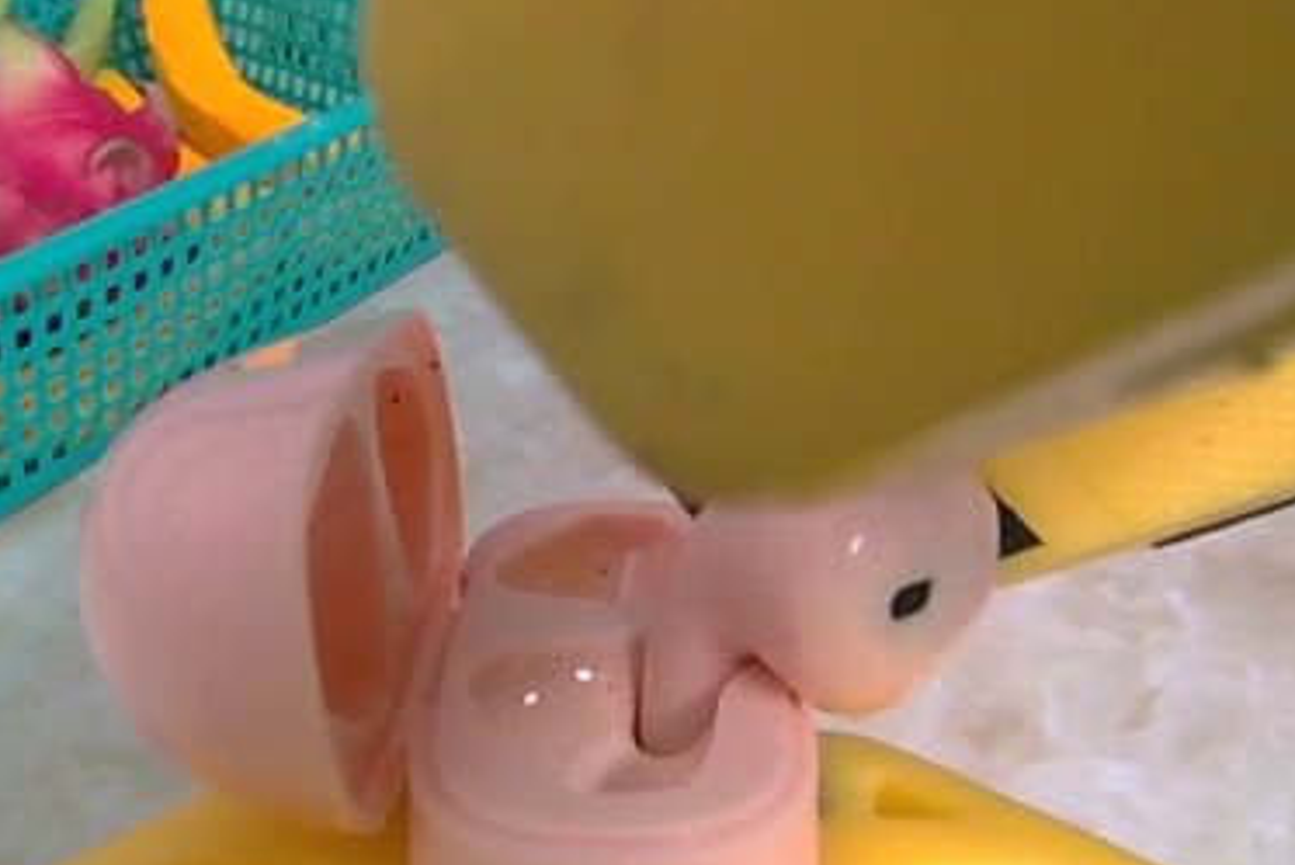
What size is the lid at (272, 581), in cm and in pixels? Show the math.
True span ~ 2.2 cm
Endpoints: (272, 359), (272, 811)
Span in the image = 811 - 359 = 452 px
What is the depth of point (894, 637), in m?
0.071
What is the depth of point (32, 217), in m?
0.457
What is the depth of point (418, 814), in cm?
6.3
